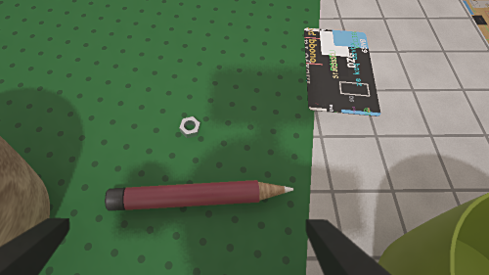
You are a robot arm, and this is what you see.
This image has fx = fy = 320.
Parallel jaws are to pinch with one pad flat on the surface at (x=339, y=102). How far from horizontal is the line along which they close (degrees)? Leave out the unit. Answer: 90
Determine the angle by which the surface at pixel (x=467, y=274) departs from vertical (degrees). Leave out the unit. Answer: 90
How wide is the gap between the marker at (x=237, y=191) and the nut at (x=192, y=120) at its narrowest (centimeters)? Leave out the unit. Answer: 3.6
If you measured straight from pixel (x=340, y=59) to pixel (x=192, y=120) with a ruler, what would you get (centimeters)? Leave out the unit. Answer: 13.7
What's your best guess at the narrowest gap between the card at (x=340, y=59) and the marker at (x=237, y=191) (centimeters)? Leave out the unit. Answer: 6.7
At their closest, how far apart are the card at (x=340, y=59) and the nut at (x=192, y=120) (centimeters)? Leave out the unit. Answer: 8.4
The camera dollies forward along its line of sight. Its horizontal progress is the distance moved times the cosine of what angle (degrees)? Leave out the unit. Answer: 63
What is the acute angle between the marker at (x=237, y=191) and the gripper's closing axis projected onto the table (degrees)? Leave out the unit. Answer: 4
